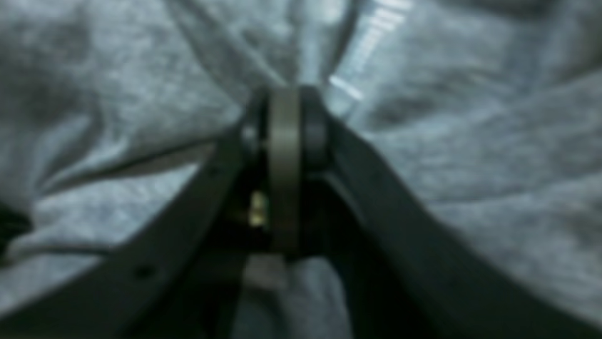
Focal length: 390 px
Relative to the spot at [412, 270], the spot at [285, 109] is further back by 3.8 centimetres.
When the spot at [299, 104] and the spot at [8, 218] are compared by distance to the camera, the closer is the spot at [299, 104].
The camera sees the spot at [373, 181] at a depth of 8.1 centimetres.
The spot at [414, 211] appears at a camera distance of 7.2 centimetres.
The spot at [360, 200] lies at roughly 7.6 centimetres from the camera.
